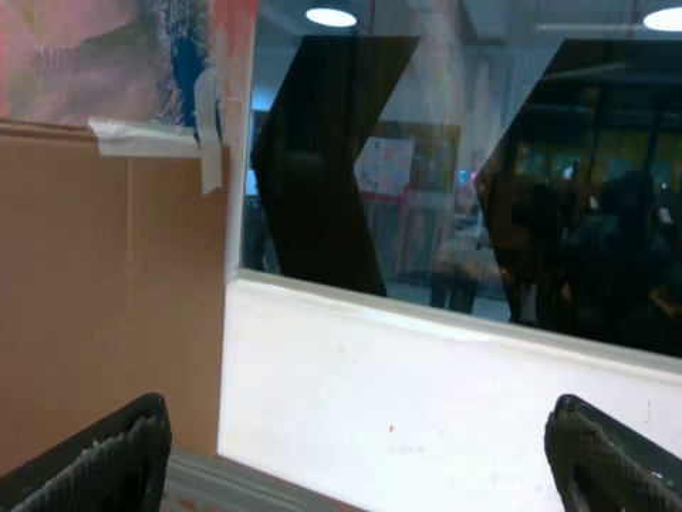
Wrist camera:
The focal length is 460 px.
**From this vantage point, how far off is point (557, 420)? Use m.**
around 0.089 m

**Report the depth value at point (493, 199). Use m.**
around 0.688 m

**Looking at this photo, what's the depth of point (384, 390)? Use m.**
around 0.756 m

